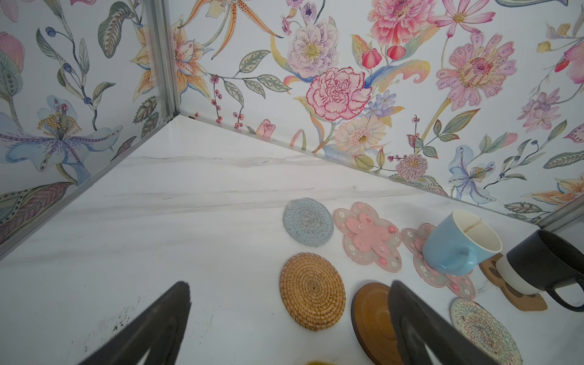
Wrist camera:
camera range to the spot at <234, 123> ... 61.6 centimetres
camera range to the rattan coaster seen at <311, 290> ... 31.9 centimetres
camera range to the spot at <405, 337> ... 8.3 centimetres
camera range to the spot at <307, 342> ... 27.4 centimetres
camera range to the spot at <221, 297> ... 28.7 centimetres
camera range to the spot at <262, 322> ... 27.8 centimetres
